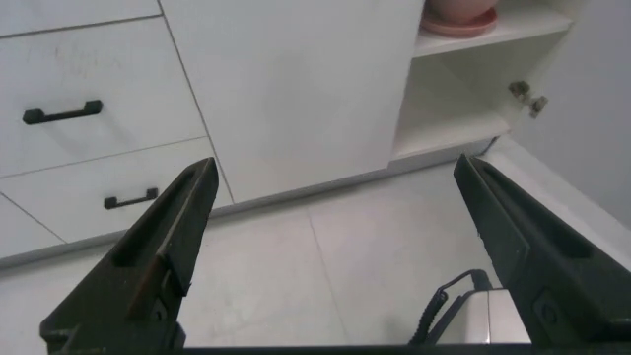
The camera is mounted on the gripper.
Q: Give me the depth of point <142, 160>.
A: 58.3 cm.
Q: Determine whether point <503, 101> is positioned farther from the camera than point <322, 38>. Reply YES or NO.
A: YES.
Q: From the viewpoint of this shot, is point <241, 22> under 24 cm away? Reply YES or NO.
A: NO.
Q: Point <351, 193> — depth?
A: 89.8 cm.
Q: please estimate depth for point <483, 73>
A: 89.3 cm.
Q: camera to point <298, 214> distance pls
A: 85.7 cm.
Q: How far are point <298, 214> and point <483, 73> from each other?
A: 64.9 cm.
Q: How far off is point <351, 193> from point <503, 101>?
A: 48.1 cm.
